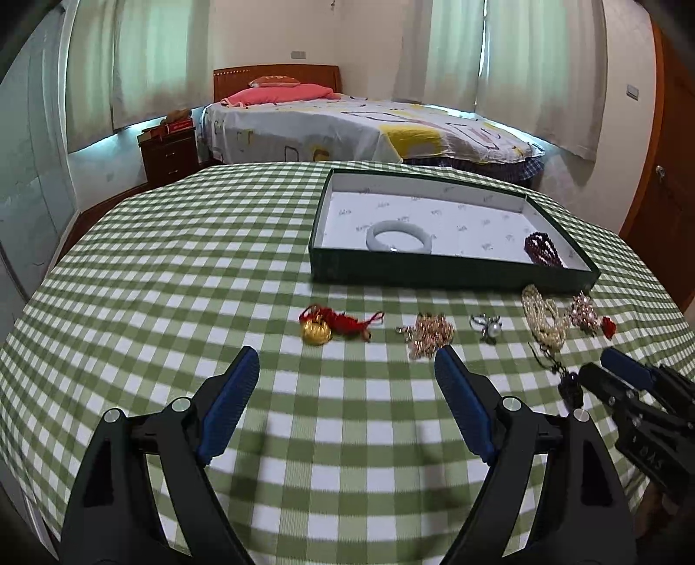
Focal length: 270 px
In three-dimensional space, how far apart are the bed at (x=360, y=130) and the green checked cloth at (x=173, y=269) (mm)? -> Approximately 540 mm.
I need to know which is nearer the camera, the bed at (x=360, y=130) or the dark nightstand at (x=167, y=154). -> The bed, it seems.
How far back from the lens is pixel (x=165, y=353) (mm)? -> 159 mm.
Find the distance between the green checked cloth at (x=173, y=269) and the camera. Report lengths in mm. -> 231 mm or so.
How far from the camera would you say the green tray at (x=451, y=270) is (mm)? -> It's roughly 212 mm from the lens.
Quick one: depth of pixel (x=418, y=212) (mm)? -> Pixel (x=418, y=212) sits about 338 mm away.
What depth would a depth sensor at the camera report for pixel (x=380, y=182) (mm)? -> 369 mm from the camera.
